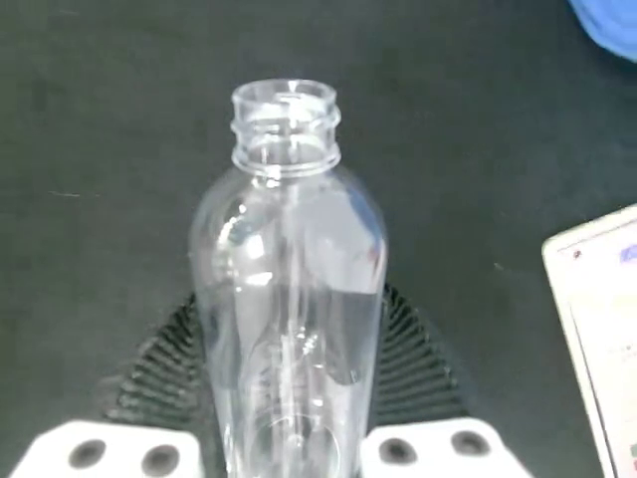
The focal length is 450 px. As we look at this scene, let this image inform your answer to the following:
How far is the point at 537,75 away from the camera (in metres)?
0.216

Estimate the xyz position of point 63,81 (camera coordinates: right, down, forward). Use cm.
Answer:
(-10.6, -6.5, 19.3)

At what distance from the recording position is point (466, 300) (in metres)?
0.223

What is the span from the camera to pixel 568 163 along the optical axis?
222 millimetres

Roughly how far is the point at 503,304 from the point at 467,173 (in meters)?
0.068

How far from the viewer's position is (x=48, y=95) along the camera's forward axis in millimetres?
192

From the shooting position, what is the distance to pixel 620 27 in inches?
7.98

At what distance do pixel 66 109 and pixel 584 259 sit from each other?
24.9 centimetres

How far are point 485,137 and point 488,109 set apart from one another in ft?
0.044

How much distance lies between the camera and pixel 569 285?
0.222 metres

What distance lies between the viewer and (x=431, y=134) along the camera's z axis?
8.39 inches

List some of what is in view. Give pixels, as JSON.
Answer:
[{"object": "clear bottle", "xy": [287, 249]}]

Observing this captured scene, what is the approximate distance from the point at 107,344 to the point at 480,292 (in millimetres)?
178

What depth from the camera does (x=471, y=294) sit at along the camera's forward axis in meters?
0.223

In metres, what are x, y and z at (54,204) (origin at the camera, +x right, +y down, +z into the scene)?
(-0.112, -0.013, 0.197)
